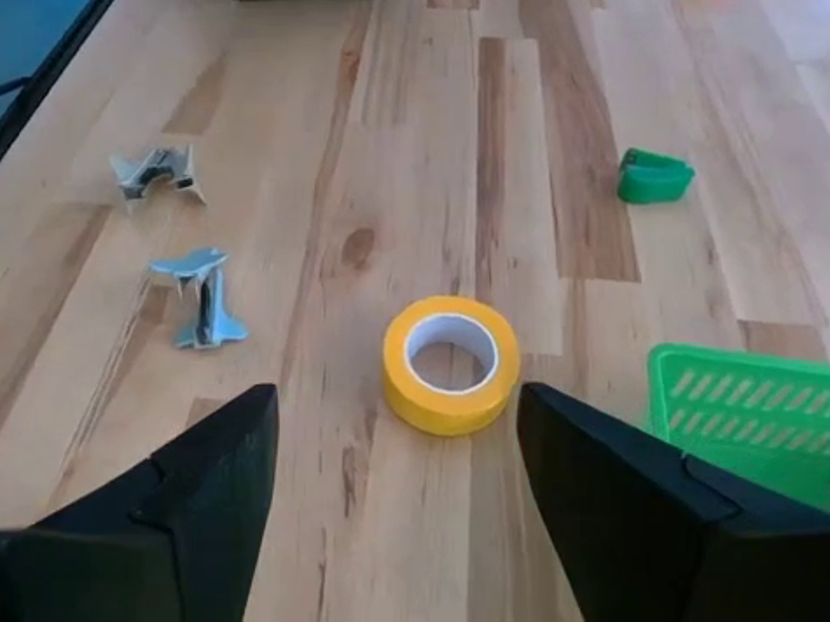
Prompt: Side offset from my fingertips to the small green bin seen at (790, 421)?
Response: right by 16.4 cm

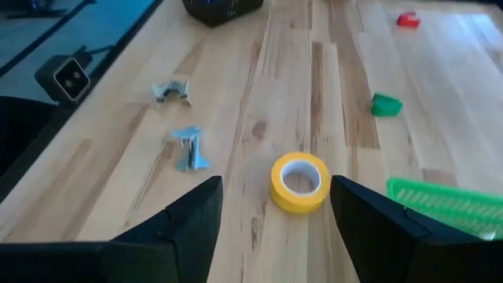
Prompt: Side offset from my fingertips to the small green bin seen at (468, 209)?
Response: right by 18.1 cm

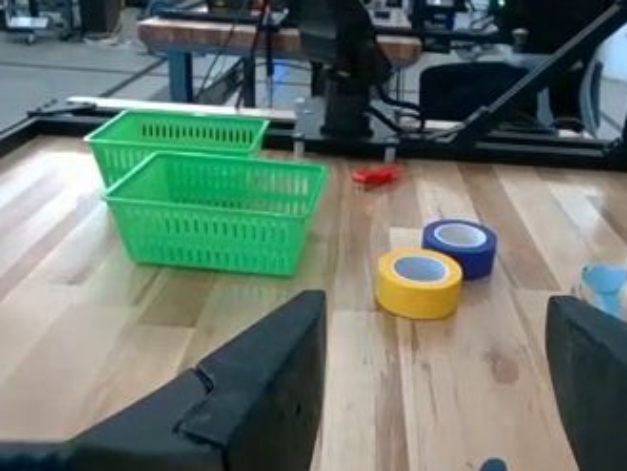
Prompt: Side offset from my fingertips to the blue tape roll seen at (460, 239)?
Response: right by 5.0 cm

